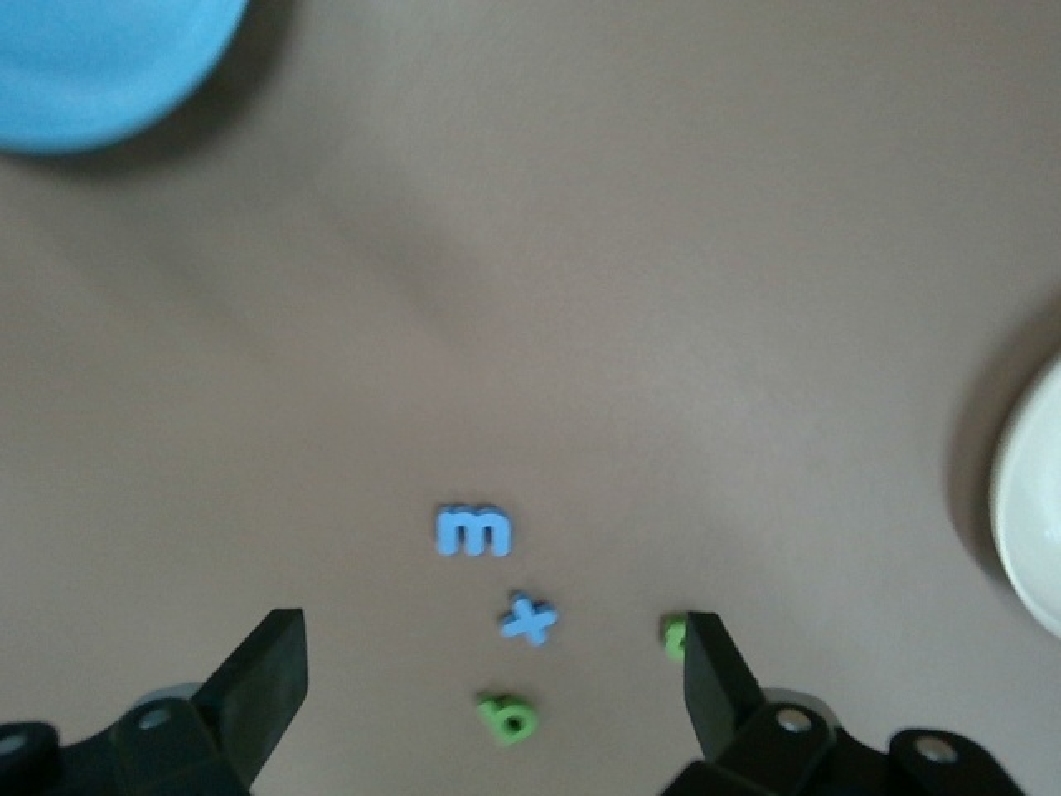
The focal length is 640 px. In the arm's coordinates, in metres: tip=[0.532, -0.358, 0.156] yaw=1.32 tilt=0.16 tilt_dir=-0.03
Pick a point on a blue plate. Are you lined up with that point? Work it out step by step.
Blue plate: at (93, 70)
Where the gripper would land: (503, 450)
Offset right in the picture ≈ -0.164 m
Offset up in the picture ≈ 0.175 m
Picture right, in the arm's axes = (cos(yaw), sin(yaw)) = (cos(1.32), sin(1.32)) = (0.248, 0.969)
Picture up, in the arm's axes = (-sin(yaw), cos(yaw)) = (-0.969, 0.248)
Move = offset right × picture right + offset up × picture up = -0.164 × (0.248, 0.969) + 0.175 × (-0.969, 0.248) = (-0.210, -0.116) m
New position = tip + move = (0.532, -0.358) + (-0.210, -0.116) = (0.322, -0.474) m
Distance to move = √((-0.210)² + (-0.116)²) = 0.240 m
Lined up (within 0.02 m)? 0.240 ≥ 0.02, so no
